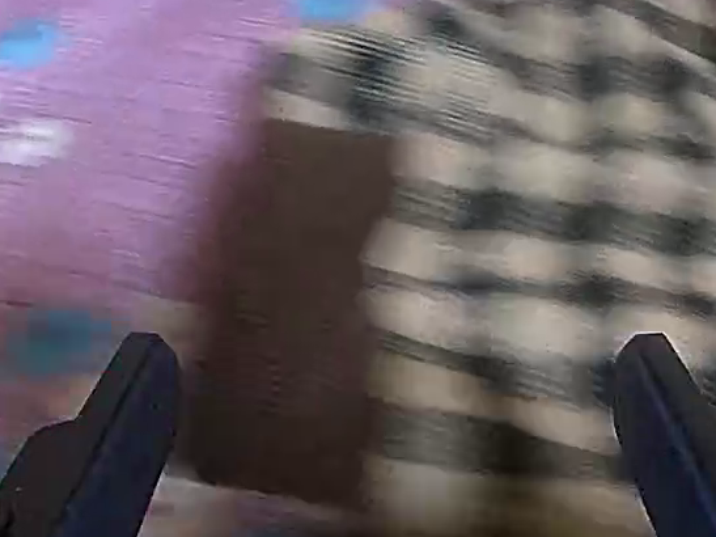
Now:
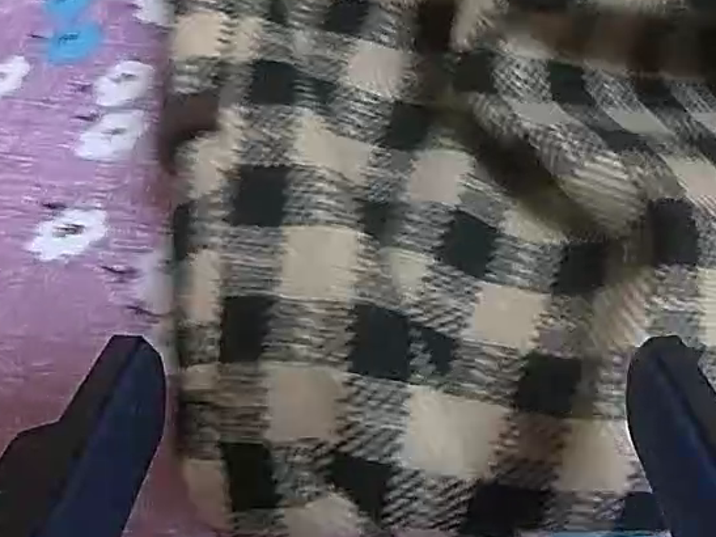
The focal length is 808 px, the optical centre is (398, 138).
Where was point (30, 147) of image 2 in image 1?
out of view
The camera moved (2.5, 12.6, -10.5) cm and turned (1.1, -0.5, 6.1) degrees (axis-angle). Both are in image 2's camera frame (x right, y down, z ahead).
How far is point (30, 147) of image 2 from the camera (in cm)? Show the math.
Match in image 1: out of view, so can't triangulate
Depth by eye ≈ 23.5 cm
